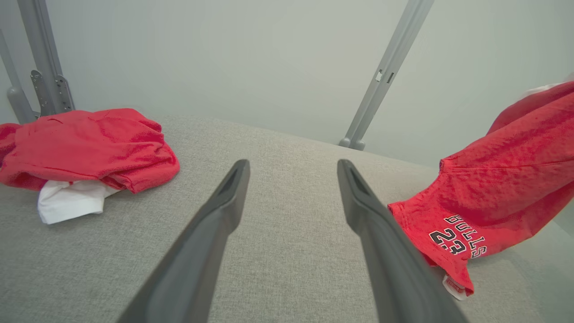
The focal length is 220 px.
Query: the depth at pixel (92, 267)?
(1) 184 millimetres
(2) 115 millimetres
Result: 1
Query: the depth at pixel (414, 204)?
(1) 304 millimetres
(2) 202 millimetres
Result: 1
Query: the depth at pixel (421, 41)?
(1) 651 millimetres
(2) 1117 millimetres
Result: 1
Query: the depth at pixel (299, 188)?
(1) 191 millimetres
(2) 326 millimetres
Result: 2
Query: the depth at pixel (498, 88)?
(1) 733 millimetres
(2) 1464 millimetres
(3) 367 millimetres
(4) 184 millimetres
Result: 1
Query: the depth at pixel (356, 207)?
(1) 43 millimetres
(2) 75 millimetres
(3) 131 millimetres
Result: 2
